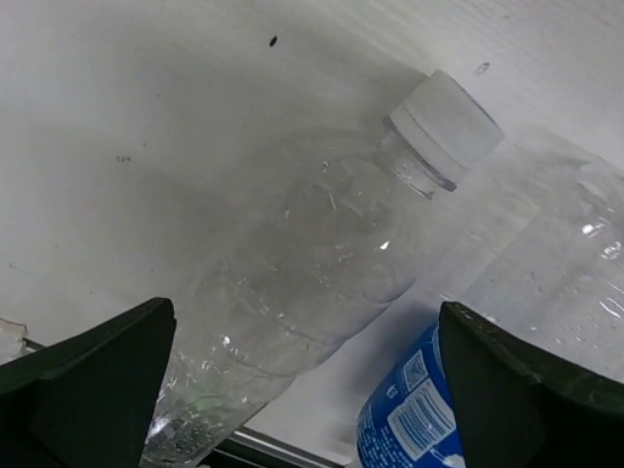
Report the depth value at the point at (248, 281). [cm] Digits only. 22.8
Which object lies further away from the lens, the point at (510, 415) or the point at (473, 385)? point at (473, 385)
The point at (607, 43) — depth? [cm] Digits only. 16.3
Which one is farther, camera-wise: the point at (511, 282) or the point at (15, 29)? point at (511, 282)
